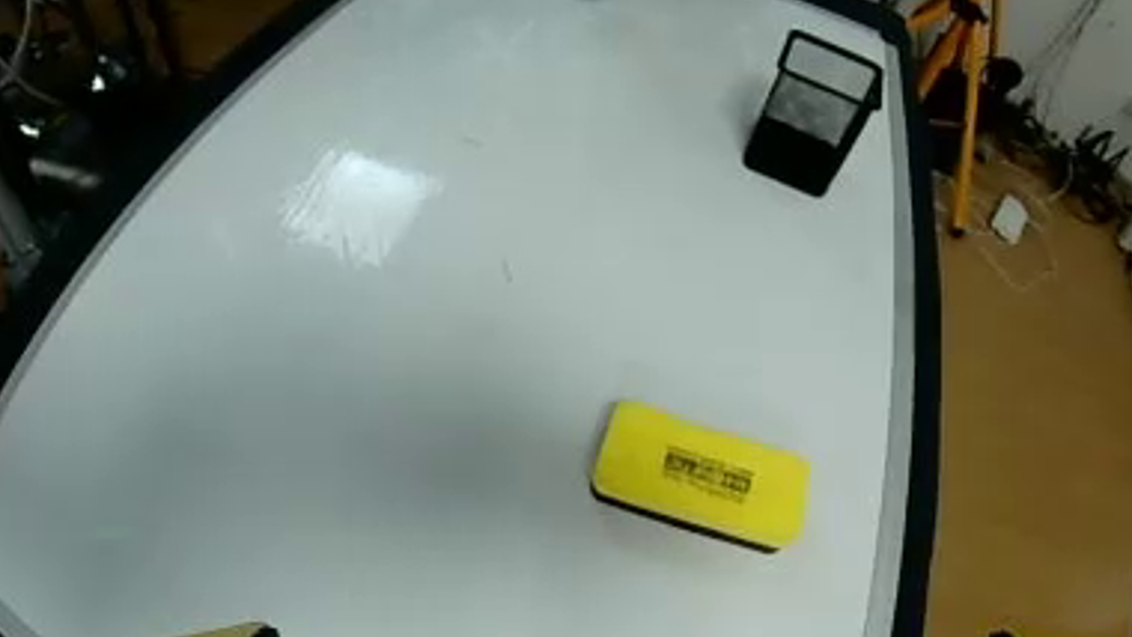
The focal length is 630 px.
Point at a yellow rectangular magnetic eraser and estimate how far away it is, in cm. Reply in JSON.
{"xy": [689, 474], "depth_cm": 30.9}
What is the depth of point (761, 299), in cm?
40.7
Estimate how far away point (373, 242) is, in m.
0.377
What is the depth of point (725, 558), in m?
0.316
